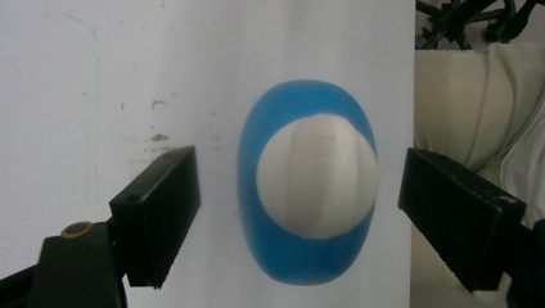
(1) The bottle at (307, 256) or the cap at (315, 176): which one is nearer the camera?
(A) the bottle
(B) the cap
Solution: B
(2) What distance separates the spot at (489, 159) from the camera?
(A) 25 centimetres
(B) 39 centimetres
(C) 61 centimetres
Solution: B
(3) As seen in the photo, which lies farther from the camera: the spot at (296, 245) or the spot at (46, 175)?
(A) the spot at (296, 245)
(B) the spot at (46, 175)
Solution: B
